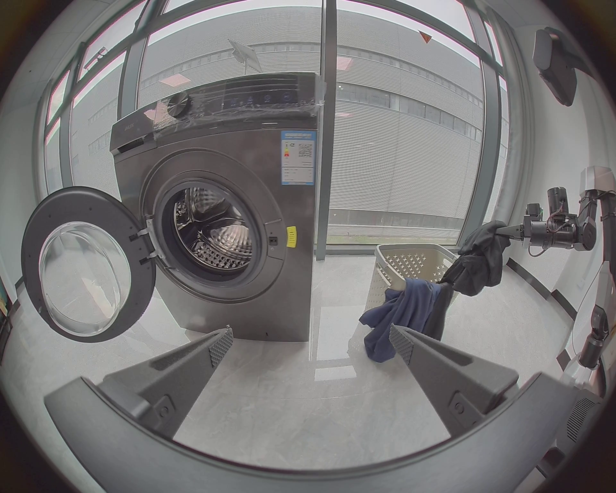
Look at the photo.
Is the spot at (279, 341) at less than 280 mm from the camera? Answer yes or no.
no
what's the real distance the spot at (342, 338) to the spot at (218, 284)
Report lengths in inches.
~21.4 in
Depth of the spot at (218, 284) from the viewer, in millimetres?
~478 mm
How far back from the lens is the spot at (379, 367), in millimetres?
~527 mm
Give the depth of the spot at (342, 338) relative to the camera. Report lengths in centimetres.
~65.7 cm
